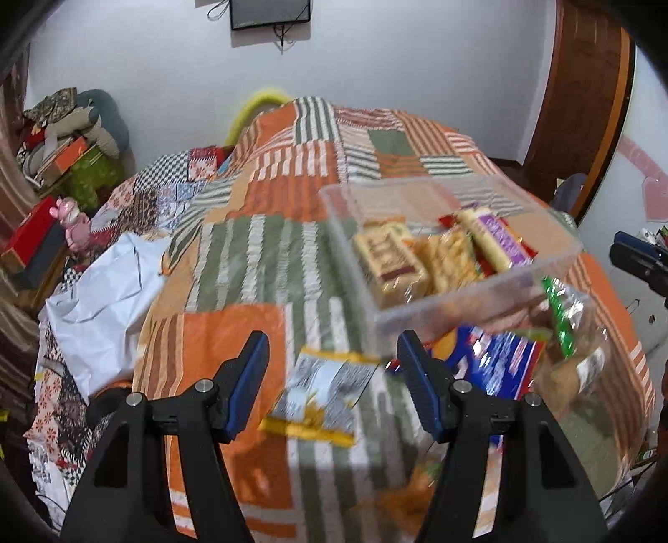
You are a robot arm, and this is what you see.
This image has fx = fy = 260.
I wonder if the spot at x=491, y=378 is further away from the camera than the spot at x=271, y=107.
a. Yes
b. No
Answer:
b
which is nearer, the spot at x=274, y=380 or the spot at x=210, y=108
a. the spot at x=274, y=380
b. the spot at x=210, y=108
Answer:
a
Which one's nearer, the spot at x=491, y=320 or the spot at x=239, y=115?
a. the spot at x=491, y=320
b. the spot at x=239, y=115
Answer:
a
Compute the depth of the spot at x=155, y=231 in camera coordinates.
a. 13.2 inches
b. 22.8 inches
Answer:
b
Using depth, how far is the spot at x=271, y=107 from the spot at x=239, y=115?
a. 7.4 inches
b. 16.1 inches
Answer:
a
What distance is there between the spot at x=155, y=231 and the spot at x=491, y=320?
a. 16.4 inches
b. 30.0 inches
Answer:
b
